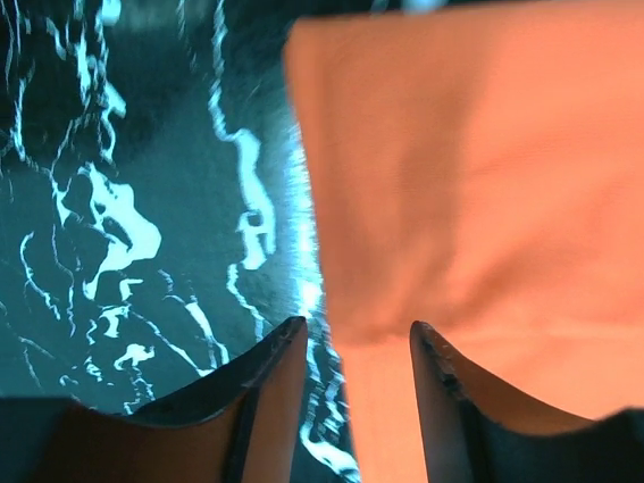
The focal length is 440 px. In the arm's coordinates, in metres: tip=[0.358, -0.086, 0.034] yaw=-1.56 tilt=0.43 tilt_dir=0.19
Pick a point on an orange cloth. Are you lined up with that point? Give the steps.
Orange cloth: at (517, 160)
Spot straight below the gripper: (364, 297)
Offset right in the image ≈ 0.049 m
Offset up in the image ≈ 0.053 m
Image right, in the arm's axes = (cos(yaw), sin(yaw)) = (cos(-1.56), sin(-1.56)) = (0.011, -1.000)
Image up, in the arm's axes = (-sin(yaw), cos(yaw)) = (1.000, 0.011)
Move = offset right × image right + offset up × image up = 0.049 × (0.011, -1.000) + 0.053 × (1.000, 0.011) = (0.054, -0.048) m
New position = tip + move = (0.358, -0.086) + (0.054, -0.048) = (0.412, -0.134) m
Distance to move = √(0.054² + (-0.048)²) = 0.072 m
Lined up (within 0.02 m)? 0.072 ≥ 0.02, so no
